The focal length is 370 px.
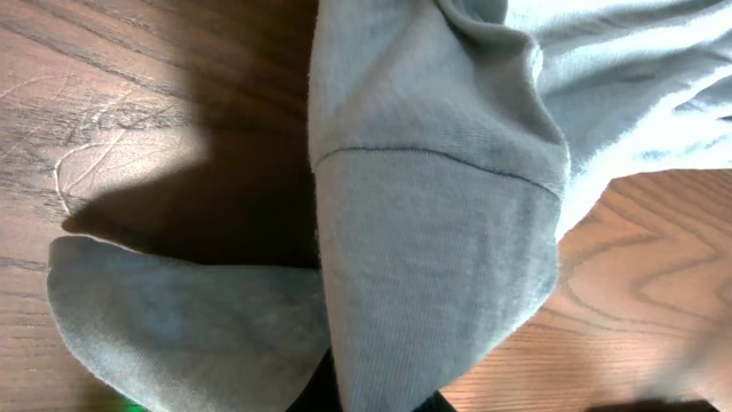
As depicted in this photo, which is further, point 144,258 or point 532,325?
point 532,325

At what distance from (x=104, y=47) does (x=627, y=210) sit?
30.0 cm

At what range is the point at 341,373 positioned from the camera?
0.07m

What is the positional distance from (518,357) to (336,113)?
0.26 meters

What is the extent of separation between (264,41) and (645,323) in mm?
400

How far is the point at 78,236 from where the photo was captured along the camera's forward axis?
0.14 metres

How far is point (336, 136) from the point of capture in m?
0.11

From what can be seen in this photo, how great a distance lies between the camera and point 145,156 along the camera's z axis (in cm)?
13.6

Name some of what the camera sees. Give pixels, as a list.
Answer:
- fabric [435,252]

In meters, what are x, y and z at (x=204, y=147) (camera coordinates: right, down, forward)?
(-0.063, -0.023, 0.142)

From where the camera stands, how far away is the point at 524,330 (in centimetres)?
27.3

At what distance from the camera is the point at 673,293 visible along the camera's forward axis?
33.6 cm

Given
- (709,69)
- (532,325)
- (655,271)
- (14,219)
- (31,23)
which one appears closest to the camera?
(31,23)

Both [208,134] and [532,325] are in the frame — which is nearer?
[208,134]

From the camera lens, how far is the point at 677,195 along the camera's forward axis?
0.878 feet

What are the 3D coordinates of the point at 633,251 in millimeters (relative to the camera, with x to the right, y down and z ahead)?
(200, 34, 280)

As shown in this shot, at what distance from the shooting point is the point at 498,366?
28.3 centimetres

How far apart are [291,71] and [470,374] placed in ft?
0.81
